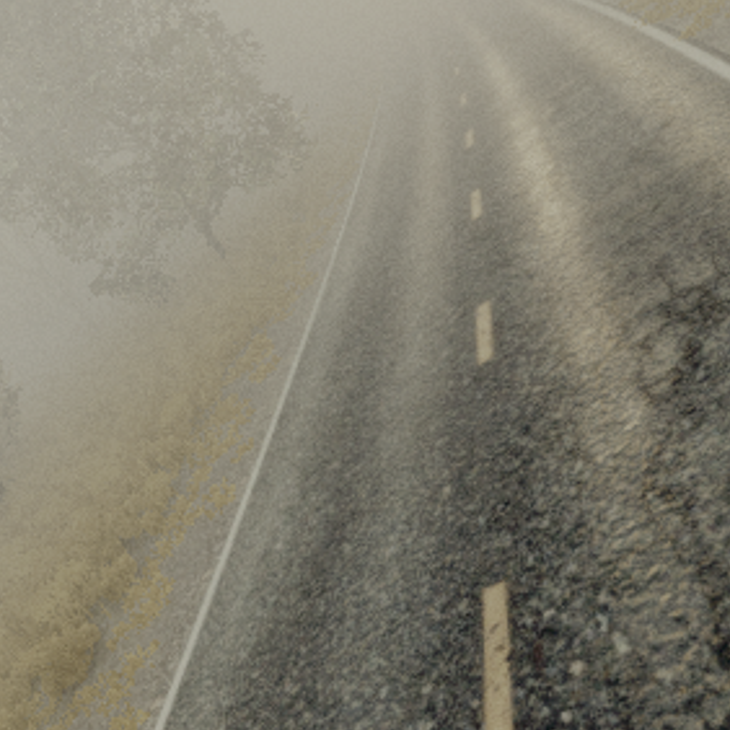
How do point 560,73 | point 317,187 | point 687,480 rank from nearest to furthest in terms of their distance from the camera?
1. point 687,480
2. point 560,73
3. point 317,187

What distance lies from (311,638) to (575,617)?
2.49m

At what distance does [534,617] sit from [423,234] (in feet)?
33.4

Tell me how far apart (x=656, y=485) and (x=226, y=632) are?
14.2 ft

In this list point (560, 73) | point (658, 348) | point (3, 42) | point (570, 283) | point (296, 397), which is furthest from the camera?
point (3, 42)

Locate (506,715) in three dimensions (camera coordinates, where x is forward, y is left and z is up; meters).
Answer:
(4.58, -0.81, -2.02)

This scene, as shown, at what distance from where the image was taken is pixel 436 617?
226 inches

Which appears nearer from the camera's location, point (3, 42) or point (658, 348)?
point (658, 348)

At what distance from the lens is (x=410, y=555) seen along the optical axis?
21.7ft

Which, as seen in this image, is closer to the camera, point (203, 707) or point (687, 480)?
point (687, 480)

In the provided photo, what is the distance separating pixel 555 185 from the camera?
12.0 metres

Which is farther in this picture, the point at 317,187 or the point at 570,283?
the point at 317,187

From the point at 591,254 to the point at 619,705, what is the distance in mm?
5907

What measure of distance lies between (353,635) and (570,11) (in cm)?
2095

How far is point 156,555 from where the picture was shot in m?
11.3

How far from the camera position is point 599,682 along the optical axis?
4396 millimetres

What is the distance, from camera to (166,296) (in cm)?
3253

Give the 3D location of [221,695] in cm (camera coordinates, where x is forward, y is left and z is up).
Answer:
(681, 125, -287)

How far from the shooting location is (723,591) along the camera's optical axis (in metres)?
4.42

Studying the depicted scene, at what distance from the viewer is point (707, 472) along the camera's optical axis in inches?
208
